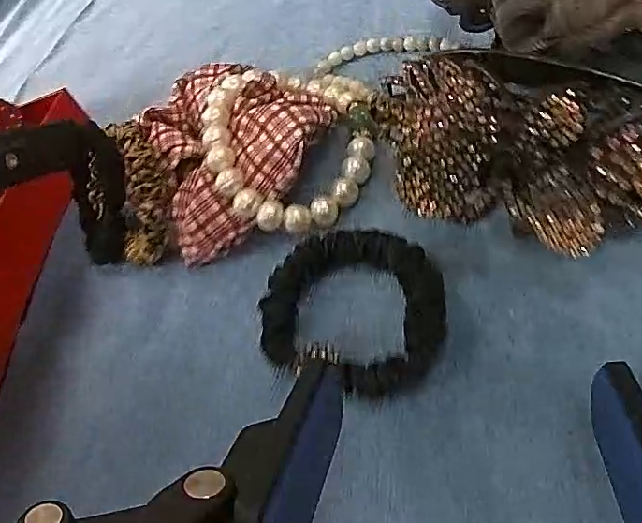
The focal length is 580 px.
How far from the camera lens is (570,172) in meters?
0.12

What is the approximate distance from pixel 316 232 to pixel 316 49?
0.10 m

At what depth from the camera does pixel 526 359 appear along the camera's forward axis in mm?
135

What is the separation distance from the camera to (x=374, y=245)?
17.2 cm

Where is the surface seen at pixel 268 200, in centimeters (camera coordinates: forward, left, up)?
(18.8, 1.8, 2.0)

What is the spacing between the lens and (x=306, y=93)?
20.9cm

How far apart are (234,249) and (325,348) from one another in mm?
57

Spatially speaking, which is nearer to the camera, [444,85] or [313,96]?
[444,85]

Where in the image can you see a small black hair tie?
(424, 296)

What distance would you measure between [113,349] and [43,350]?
0.163 ft

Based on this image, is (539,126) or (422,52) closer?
(539,126)

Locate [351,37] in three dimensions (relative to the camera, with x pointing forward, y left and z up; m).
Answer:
(0.237, -0.010, 0.097)

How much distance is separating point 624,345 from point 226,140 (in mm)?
142

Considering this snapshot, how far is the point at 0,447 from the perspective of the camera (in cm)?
21.7

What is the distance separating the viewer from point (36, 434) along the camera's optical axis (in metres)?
0.21

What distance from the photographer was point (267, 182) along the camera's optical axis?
18.7 cm

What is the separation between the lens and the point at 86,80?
0.35 m

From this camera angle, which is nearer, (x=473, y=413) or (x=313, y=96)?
(x=473, y=413)
